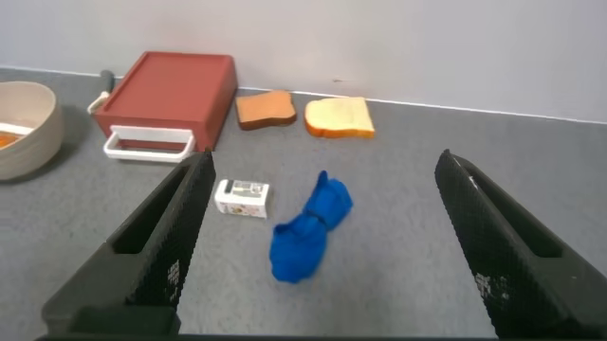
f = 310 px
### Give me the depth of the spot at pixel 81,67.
28.6 inches.

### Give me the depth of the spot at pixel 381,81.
25.4 inches.

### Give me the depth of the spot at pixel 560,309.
2.5 inches.

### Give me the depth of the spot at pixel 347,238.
18.3 inches.

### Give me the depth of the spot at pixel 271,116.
23.7 inches.

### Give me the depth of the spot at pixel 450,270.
17.1 inches.

